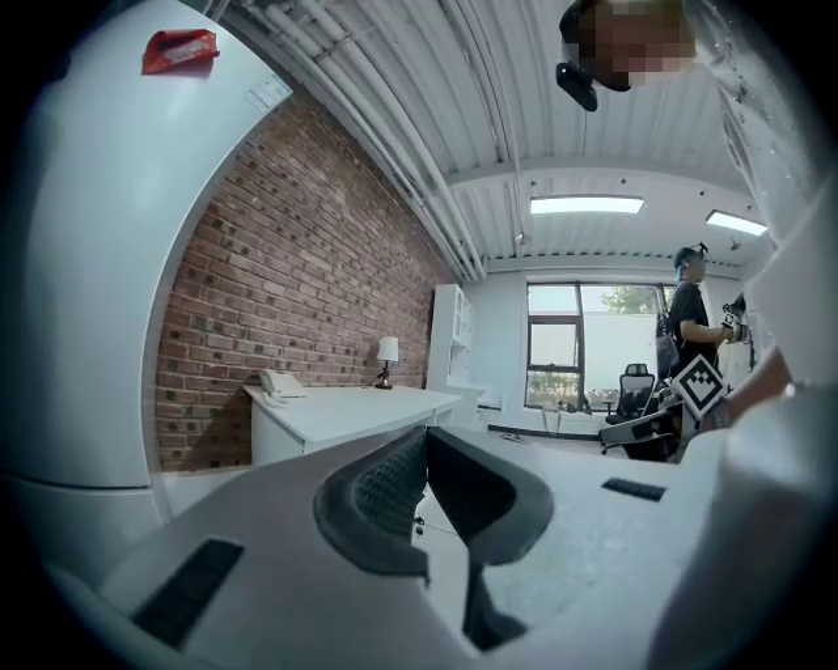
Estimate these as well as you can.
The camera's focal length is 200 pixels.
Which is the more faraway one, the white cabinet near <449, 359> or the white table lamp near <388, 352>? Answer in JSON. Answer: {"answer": "white cabinet"}
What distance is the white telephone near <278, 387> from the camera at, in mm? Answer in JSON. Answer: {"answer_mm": 643}
